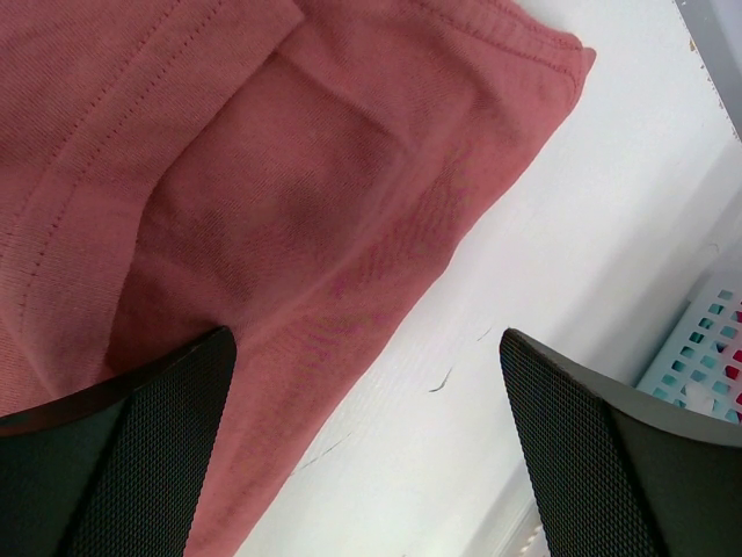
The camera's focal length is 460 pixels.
Question: What advance is still needed to bring the fingertips level with the white basket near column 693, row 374 (mm)?
Answer: 48 mm

Question: Must the jaws be moved left so they line up with the white basket? (Y/N)
Answer: N

Question: Figure out whether the fabric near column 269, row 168 lies left or right of the hand.
Answer: Left

Question: Robot, how far forward along the gripper's axis is the fabric from your fingertips (mm)?
Answer: 32 mm

